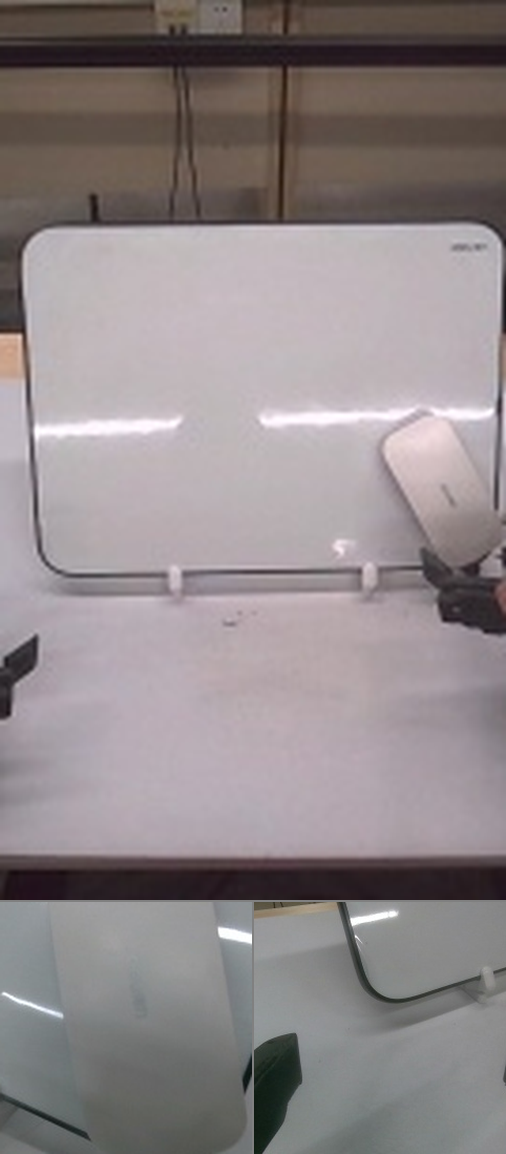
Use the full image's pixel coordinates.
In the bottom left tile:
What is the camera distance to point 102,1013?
131 mm

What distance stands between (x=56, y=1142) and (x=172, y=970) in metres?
0.11

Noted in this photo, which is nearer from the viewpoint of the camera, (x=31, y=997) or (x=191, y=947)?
(x=191, y=947)

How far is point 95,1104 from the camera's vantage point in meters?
0.13

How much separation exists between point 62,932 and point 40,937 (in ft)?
0.10

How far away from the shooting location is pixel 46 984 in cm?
15.9

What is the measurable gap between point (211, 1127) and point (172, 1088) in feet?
0.06

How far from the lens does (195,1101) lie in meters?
0.12

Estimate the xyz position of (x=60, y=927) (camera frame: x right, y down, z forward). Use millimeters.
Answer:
(-27, -41, 136)

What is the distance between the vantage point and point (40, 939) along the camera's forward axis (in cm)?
16.0

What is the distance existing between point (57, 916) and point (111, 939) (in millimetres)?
25

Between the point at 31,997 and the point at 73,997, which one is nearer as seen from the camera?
the point at 73,997

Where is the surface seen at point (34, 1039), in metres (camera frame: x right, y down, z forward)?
(-0.045, 0.006, 0.159)

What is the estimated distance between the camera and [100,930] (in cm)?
13.3

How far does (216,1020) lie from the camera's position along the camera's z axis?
0.409 ft

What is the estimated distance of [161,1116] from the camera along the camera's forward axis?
12.5 cm

